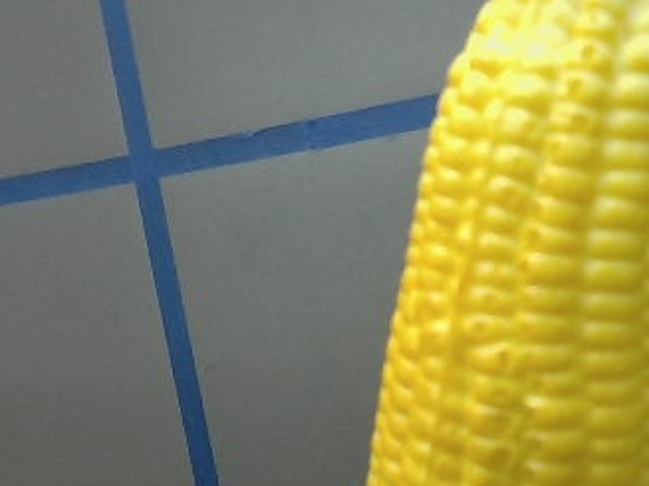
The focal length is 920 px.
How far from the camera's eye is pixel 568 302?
114 mm

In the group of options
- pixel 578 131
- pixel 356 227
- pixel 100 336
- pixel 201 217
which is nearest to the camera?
pixel 578 131

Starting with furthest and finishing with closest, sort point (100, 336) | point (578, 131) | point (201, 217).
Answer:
1. point (100, 336)
2. point (201, 217)
3. point (578, 131)

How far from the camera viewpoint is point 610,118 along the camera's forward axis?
0.367 ft

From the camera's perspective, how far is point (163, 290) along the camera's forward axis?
1.114 ft

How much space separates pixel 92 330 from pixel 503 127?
26.5 centimetres

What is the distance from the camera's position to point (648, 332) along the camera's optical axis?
0.115m

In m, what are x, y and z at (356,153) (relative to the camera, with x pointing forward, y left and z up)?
(0.304, -0.011, 0.029)

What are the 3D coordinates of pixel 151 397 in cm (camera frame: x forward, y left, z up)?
(34.8, 6.3, -5.7)

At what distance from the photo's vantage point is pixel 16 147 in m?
0.356

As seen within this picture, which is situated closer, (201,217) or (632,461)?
(632,461)

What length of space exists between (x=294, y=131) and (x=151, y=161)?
56mm

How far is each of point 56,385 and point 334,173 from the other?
0.142 metres

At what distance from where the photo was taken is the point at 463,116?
122 millimetres

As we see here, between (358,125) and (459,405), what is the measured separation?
19.0 centimetres

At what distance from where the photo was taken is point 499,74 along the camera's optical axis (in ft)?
0.390

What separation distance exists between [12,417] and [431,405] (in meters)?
0.286

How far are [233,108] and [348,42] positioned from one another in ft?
0.154

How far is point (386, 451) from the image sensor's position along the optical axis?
135 mm

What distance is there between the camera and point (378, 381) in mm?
312

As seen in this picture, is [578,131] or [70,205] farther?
[70,205]

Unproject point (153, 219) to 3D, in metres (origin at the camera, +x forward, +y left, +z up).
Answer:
(0.337, 0.060, 0.008)
